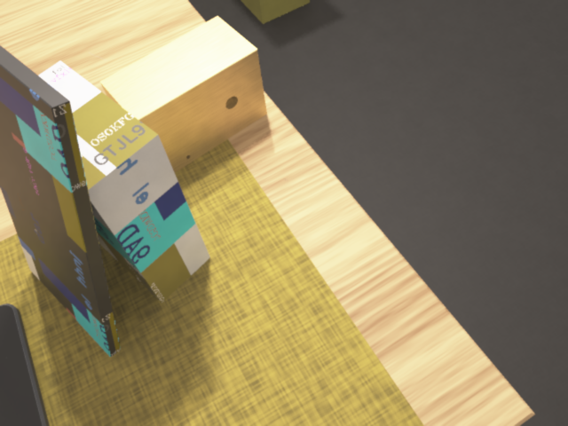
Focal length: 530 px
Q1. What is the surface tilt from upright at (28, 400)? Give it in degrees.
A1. about 90°

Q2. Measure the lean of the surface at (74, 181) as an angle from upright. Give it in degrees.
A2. about 0°

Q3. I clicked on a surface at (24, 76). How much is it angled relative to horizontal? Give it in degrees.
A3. about 15°

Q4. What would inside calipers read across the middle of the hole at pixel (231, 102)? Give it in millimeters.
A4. about 12 mm

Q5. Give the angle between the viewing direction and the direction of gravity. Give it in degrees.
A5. about 33°

